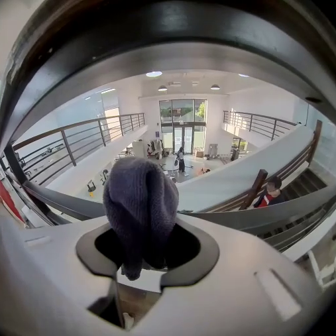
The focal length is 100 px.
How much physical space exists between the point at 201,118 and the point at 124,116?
212.67 inches

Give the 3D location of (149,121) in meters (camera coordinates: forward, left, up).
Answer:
(6.842, 1.236, 3.351)

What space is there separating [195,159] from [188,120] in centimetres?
290.9

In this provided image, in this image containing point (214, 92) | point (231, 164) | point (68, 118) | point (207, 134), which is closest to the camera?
point (231, 164)

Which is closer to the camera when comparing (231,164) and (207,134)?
(231,164)

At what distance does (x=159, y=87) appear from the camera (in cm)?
450.7

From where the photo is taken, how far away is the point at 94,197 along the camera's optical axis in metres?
4.407

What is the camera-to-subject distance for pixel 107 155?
2.601 meters

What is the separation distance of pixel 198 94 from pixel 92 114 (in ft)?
20.884

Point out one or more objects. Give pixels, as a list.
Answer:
- cloth (141, 207)
- handrail (204, 39)

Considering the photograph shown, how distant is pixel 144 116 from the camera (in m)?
6.620

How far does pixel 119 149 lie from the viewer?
323.6 cm

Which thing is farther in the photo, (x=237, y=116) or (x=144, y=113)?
(x=144, y=113)

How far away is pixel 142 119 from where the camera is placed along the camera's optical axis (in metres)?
6.503

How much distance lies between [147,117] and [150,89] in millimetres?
1933

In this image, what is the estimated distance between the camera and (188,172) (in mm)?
6121

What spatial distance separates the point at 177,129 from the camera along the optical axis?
7.290 metres

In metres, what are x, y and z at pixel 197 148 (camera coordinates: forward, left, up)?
(7.978, -2.352, 1.520)
